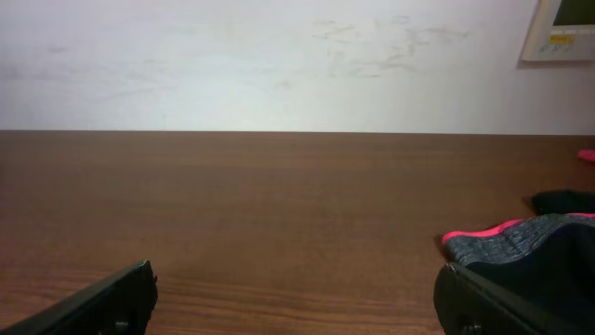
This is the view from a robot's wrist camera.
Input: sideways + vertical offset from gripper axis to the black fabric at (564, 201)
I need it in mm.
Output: 333 millimeters to the right, 122 millimeters down
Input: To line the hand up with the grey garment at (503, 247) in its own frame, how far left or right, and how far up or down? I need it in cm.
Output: 21.8 centimeters to the right, 13.8 centimeters down
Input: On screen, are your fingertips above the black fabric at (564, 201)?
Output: no
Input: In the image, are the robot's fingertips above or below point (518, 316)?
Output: above
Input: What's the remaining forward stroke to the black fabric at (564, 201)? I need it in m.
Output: 0.250 meters
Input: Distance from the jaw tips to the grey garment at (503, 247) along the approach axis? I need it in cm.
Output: 18.1 centimeters
